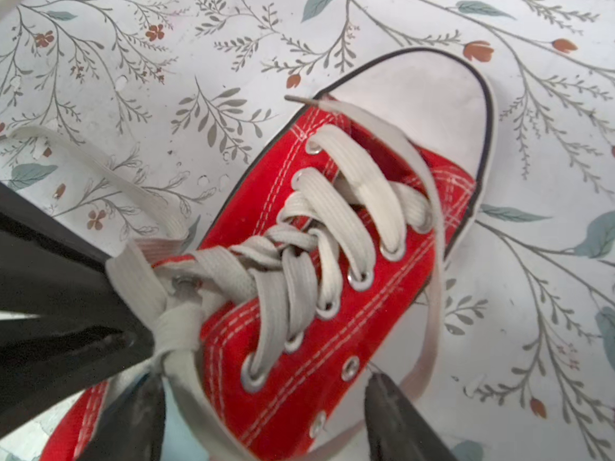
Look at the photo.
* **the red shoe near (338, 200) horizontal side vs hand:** right
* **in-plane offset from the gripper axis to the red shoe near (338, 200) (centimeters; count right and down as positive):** 2.3, -3.3
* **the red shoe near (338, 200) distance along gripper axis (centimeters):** 4.2
